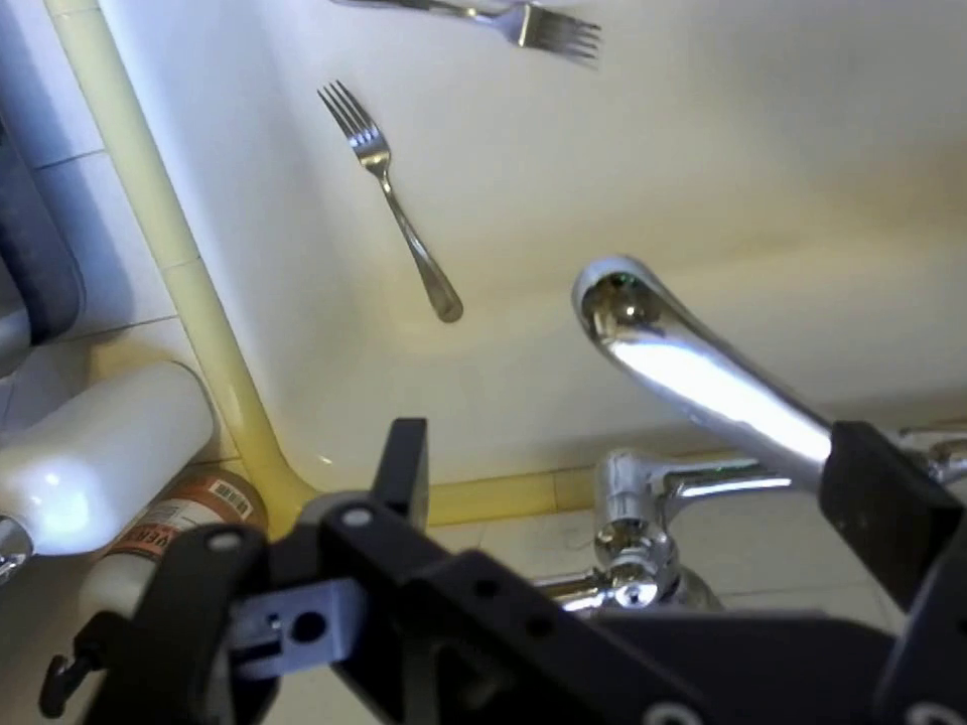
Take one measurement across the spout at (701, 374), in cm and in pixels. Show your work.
Actual span ≈ 2.4 cm
Endpoints: (677, 404), (727, 344)
Span in the image = √((727 − 677)² + (404 − 344)²) = 78 px
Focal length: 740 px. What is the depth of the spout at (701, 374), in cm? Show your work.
Distance = focal length × actual span ÷ span in the image = 740 × 2.4 ÷ 78 = 22.8 cm
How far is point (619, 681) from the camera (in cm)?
7.3
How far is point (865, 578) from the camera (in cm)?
36.8
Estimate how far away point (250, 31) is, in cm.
54.7
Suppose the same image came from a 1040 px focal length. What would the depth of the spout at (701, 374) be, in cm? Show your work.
Distance = focal length × actual span ÷ span in the image = 1040 × 2.4 ÷ 78 = 32.0 cm
